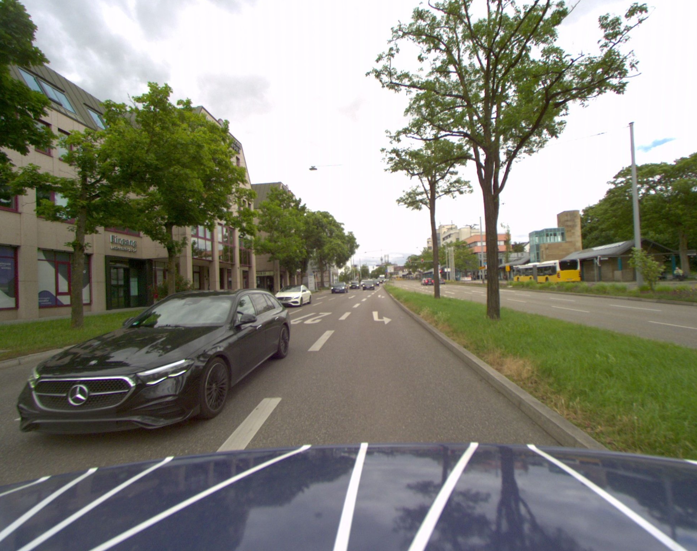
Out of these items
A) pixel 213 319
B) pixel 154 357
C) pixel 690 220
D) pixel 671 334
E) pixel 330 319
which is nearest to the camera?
pixel 154 357

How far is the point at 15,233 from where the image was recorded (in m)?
16.0

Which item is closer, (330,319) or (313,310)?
(330,319)

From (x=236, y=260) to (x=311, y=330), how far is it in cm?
2157

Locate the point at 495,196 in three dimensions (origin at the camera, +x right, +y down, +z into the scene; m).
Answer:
(4.38, -2.33, 9.50)

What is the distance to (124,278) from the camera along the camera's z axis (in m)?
23.9

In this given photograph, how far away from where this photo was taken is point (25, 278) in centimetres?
1622

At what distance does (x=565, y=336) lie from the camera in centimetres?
731

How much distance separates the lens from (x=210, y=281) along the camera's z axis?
26.9m

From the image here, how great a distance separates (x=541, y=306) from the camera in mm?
16918

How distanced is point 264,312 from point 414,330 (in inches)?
220

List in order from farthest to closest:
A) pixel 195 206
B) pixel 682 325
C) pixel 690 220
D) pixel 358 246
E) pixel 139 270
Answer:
1. pixel 358 246
2. pixel 690 220
3. pixel 139 270
4. pixel 195 206
5. pixel 682 325

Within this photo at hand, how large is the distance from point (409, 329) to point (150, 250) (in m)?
20.8

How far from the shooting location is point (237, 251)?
101 ft

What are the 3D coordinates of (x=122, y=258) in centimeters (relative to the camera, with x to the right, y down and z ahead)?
(-1434, -107, 2148)

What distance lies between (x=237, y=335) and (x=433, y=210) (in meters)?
15.5

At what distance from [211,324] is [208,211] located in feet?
44.2

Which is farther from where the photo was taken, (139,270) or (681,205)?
(681,205)

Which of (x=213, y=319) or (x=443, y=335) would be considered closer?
(x=213, y=319)

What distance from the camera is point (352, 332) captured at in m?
10.5

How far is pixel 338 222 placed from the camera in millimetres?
61779

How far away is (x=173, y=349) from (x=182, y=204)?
14.4m

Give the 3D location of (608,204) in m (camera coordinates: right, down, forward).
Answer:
(28.37, -7.68, 34.16)
